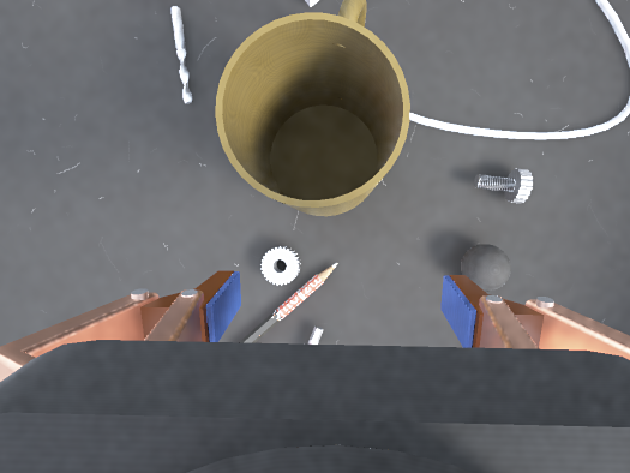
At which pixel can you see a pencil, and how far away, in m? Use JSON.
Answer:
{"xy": [288, 306], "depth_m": 0.259}

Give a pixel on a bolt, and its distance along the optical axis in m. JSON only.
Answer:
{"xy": [511, 185], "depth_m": 0.236}

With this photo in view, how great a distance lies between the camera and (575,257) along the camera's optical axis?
250 millimetres

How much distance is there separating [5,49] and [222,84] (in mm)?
239

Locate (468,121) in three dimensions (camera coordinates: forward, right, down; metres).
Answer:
(0.253, 0.115, -0.085)

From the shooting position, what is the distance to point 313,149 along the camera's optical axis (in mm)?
259

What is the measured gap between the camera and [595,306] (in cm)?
25.0

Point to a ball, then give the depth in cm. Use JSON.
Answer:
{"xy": [486, 267], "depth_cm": 22.4}

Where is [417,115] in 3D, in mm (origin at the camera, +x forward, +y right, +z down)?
(252, 75, -88)

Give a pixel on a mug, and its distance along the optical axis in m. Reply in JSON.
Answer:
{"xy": [313, 109], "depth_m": 0.258}

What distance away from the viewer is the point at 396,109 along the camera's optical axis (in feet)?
0.540

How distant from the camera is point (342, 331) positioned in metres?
0.264

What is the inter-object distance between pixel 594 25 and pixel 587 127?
0.248 ft

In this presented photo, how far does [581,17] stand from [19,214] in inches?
17.43

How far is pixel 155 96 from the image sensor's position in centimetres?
27.1

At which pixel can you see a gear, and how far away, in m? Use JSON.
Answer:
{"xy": [275, 270], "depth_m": 0.254}

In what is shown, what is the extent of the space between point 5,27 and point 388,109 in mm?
300

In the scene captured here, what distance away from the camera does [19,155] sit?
0.279 metres

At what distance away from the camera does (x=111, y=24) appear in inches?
10.70
